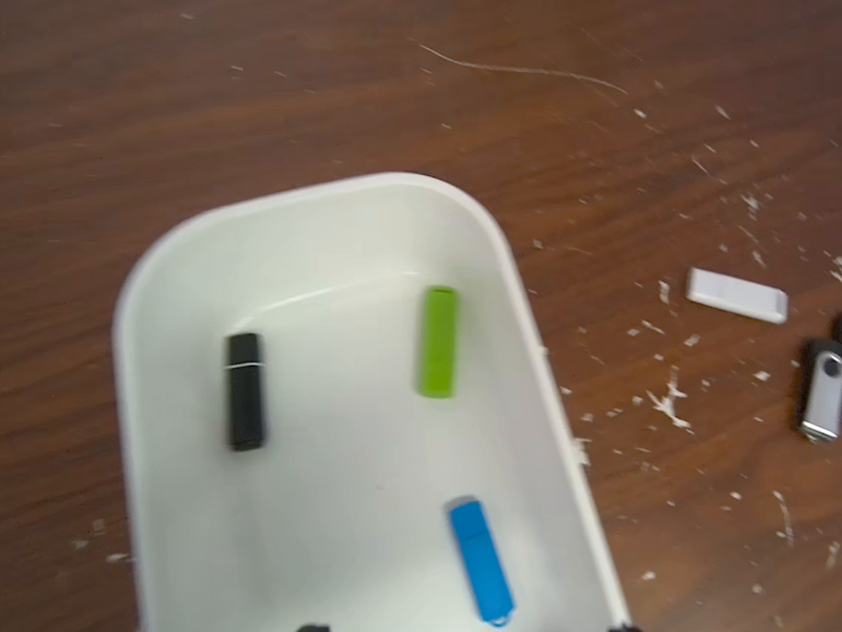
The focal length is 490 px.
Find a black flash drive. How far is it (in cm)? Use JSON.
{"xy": [245, 391], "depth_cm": 25.3}
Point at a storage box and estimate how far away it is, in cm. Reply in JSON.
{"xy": [301, 198], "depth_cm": 22.6}
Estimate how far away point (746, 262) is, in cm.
31.4
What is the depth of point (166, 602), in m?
0.18
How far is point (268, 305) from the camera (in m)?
0.27
